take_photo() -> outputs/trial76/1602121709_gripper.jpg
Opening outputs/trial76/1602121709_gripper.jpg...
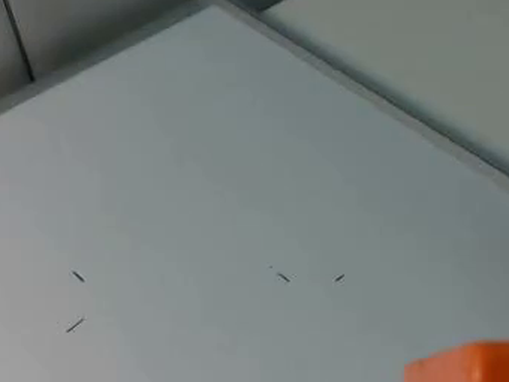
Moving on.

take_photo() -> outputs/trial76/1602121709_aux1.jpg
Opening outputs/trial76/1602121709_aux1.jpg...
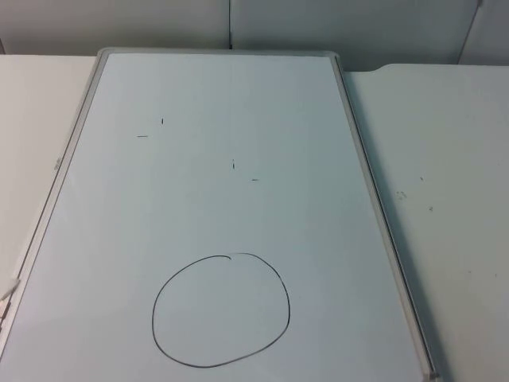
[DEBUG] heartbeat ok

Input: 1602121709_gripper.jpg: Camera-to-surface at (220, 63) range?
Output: 76.6 cm.
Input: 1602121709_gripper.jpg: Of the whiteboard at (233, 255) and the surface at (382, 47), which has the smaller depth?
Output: The whiteboard at (233, 255).
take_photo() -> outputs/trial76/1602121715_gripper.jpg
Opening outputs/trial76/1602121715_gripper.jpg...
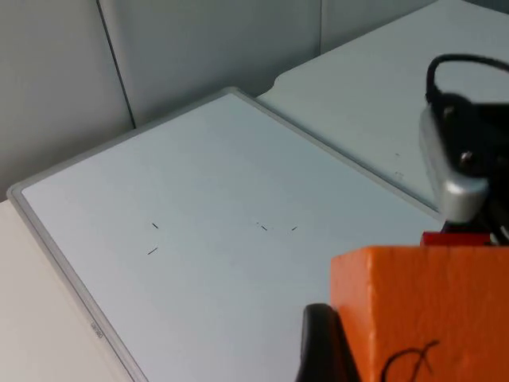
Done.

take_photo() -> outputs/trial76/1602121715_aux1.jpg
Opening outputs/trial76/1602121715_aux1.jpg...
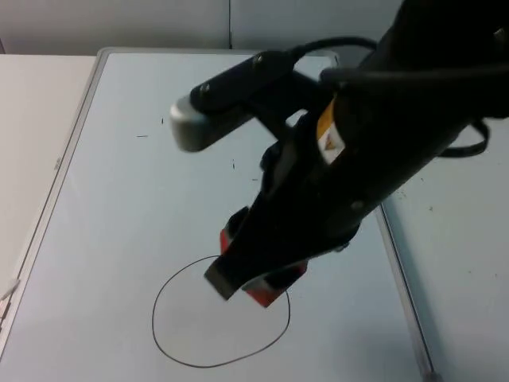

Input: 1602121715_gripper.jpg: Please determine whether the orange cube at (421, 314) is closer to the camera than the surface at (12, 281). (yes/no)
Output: Yes.
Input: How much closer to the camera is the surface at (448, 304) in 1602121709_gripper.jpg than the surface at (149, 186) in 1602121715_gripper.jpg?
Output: 10.6 cm.
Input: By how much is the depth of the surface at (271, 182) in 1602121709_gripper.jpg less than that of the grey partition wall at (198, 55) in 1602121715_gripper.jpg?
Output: 14.2 cm.
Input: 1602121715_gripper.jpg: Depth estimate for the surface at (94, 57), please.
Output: 69.8 cm.
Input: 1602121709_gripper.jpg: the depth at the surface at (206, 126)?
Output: 70.8 cm.
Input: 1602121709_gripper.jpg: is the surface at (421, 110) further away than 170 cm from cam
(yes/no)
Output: No.
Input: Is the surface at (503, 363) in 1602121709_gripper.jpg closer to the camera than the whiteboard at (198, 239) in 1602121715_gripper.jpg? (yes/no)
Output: Yes.
